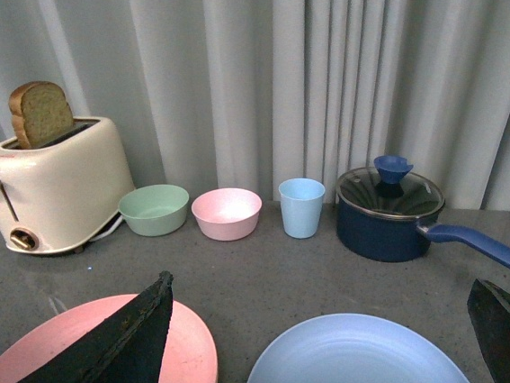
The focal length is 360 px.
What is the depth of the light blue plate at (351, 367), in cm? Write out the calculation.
Actual span: about 20.7 cm
Edge pixels: (254, 367), (457, 367)
Span in the image = 457 - 254 = 203 px
Depth = focal length * actual span / span in the image = 360 * 20.7 / 203 = 36.7 cm
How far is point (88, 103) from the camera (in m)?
0.626
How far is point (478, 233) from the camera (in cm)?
45.4
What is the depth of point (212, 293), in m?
0.484
